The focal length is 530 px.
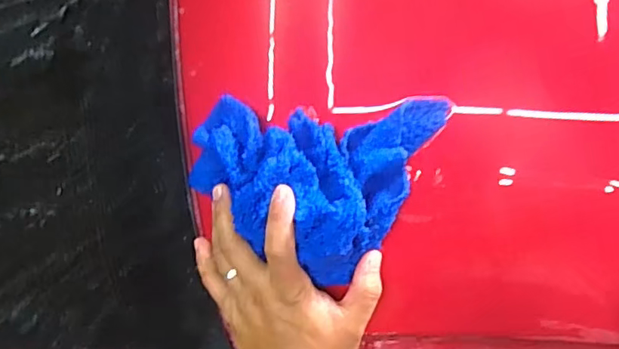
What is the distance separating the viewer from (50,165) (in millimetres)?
573

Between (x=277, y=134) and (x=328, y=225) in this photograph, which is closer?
(x=328, y=225)

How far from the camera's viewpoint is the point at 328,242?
0.381 m

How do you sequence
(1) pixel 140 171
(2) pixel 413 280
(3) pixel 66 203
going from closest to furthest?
(1) pixel 140 171, (3) pixel 66 203, (2) pixel 413 280

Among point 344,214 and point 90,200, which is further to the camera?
point 90,200

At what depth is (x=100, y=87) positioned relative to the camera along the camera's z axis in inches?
20.93

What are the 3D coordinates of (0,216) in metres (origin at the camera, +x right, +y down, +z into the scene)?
(-0.371, 0.050, 0.637)

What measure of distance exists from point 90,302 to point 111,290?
3.6 centimetres

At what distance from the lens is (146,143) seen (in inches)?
19.91

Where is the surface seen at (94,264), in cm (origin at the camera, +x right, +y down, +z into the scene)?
(-22.1, 9.3, 54.6)

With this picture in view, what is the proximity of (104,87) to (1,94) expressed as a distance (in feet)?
0.600

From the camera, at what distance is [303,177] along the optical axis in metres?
0.406

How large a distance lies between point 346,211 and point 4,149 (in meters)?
0.458

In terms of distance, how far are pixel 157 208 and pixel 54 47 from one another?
22.4cm

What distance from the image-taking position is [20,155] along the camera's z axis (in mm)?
608

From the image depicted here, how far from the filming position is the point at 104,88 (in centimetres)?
52.9

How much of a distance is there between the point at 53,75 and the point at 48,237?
0.178 metres

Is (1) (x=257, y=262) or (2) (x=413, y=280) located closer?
(1) (x=257, y=262)

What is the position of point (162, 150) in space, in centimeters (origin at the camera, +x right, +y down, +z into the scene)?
(-13.8, -2.2, 49.9)

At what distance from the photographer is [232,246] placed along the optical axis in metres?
0.424

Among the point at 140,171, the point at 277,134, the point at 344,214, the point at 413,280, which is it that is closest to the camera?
the point at 344,214

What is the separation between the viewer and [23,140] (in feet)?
1.983

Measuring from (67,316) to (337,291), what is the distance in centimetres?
33.7
